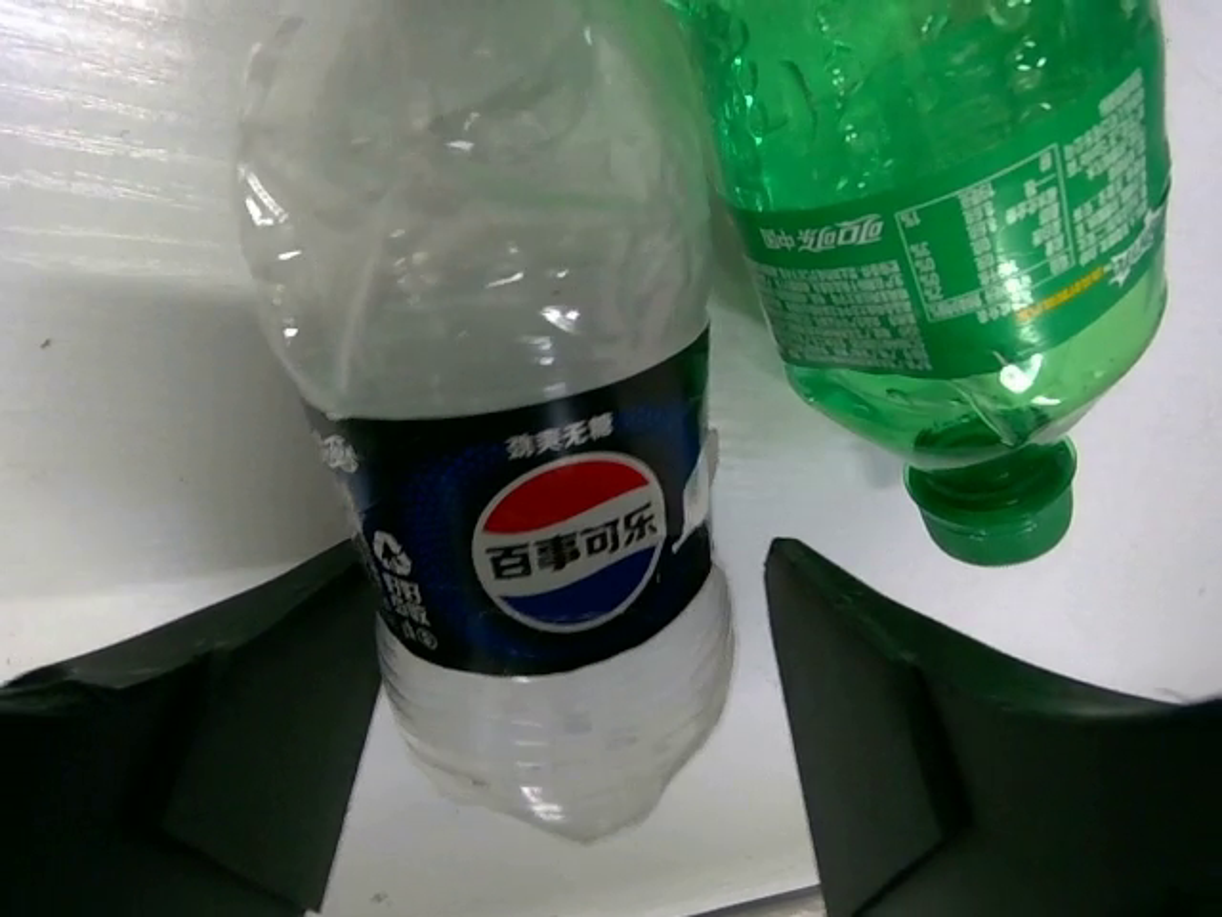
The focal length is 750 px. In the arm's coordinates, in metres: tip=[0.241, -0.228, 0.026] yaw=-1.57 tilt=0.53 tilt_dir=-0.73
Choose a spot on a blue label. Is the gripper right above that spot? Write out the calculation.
Blue label: pixel (531, 539)
Where the gripper would land: (580, 549)
Offset right in the picture ≈ -0.019 m
Offset up in the picture ≈ 0.030 m
Picture right, in the arm's axes = (cos(yaw), sin(yaw)) = (cos(-1.57), sin(-1.57)) = (0.001, -1.000)
Picture up, in the arm's axes = (-sin(yaw), cos(yaw)) = (1.000, 0.001)
Move = offset right × picture right + offset up × picture up = -0.019 × (0.001, -1.000) + 0.030 × (1.000, 0.001) = (0.030, 0.019) m
Target = tip + move = (0.241, -0.228) + (0.030, 0.019) = (0.271, -0.209) m
Length of the move = √(0.030² + 0.019²) = 0.036 m
Lined up (within 0.02 m)? 0.036 ≥ 0.02, so no
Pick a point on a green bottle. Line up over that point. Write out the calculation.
Green bottle: pixel (944, 180)
Where the gripper would land: (580, 549)
Offset right in the picture ≈ 0.032 m
Offset up in the picture ≈ 0.074 m
Picture right, in the arm's axes = (cos(yaw), sin(yaw)) = (cos(-1.57), sin(-1.57)) = (0.001, -1.000)
Picture up, in the arm's axes = (-sin(yaw), cos(yaw)) = (1.000, 0.001)
Move = offset right × picture right + offset up × picture up = 0.032 × (0.001, -1.000) + 0.074 × (1.000, 0.001) = (0.074, -0.032) m
Target = tip + move = (0.241, -0.228) + (0.074, -0.032) = (0.315, -0.260) m
Length of the move = √(0.074² + (-0.032)²) = 0.081 m
Lined up before moving (within 0.02 m)? 0.081 ≥ 0.02, so no
